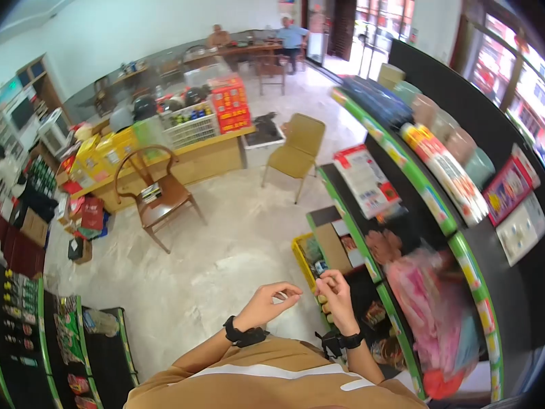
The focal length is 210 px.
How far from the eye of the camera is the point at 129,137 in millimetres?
1296

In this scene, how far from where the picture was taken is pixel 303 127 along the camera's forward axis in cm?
167.6

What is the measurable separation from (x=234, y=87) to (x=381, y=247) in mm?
1466

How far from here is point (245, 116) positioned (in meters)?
1.60

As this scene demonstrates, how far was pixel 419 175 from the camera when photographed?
40.9 cm

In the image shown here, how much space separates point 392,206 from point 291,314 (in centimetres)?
109.9

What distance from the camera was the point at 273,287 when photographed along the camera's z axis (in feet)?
1.35

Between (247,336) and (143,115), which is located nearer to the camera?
(247,336)

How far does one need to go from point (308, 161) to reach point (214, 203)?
2.998 feet

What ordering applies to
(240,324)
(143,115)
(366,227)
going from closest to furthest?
1. (240,324)
2. (366,227)
3. (143,115)

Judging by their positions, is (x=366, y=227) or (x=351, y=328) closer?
(x=351, y=328)

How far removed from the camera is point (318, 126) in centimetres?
170.0

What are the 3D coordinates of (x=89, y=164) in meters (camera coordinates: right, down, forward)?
(-1.525, -0.347, 1.229)

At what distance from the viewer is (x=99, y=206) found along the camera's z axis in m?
1.56

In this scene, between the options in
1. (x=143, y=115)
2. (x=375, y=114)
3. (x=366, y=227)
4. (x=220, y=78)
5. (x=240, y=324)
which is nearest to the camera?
(x=240, y=324)

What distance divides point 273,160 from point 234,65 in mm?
2788

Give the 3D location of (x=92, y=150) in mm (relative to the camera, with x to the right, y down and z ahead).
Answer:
(-1412, -442, 1158)

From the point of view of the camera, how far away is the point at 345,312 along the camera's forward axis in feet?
1.31

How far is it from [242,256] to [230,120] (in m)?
1.11

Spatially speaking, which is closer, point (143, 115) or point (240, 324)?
point (240, 324)

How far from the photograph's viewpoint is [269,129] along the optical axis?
219.5 centimetres

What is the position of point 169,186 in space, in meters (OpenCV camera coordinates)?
(-0.864, -0.156, 1.610)

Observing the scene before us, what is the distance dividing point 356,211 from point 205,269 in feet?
4.31
